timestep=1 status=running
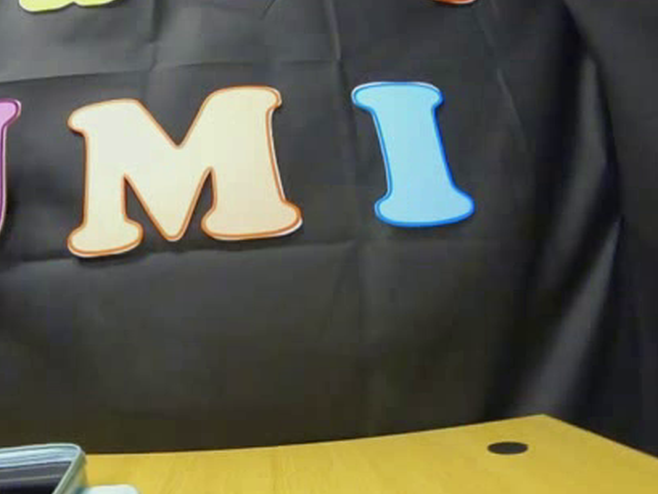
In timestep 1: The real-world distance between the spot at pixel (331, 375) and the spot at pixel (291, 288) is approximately 18.6 cm.
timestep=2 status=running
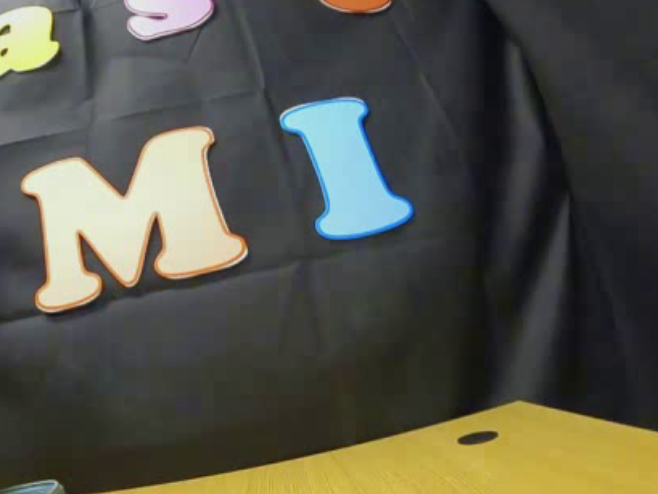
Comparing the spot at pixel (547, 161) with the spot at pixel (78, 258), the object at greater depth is the spot at pixel (547, 161).
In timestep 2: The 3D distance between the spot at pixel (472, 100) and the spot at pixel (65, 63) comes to 75.0 cm.
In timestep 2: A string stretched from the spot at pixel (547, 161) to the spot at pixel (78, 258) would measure 83.4 cm.
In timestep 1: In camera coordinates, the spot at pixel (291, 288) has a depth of 88.5 cm.
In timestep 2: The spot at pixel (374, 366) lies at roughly 77.5 cm from the camera.
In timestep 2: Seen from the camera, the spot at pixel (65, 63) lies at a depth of 83.0 cm.
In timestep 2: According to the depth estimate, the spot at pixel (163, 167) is 79.8 cm from the camera.
